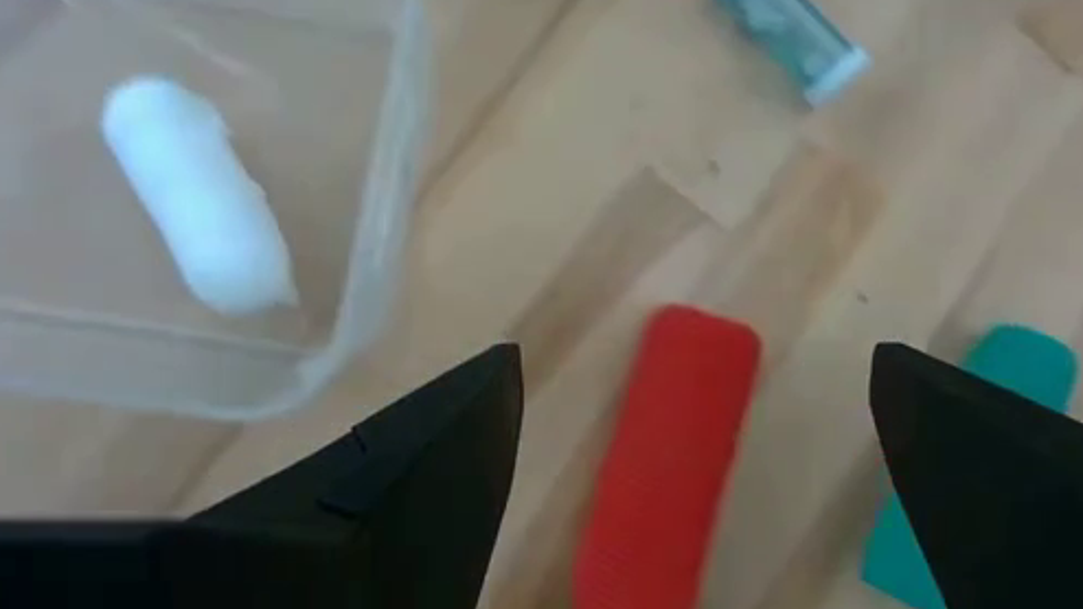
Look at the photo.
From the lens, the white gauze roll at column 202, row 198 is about 218 mm away.
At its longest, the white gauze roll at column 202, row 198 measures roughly 82 mm.
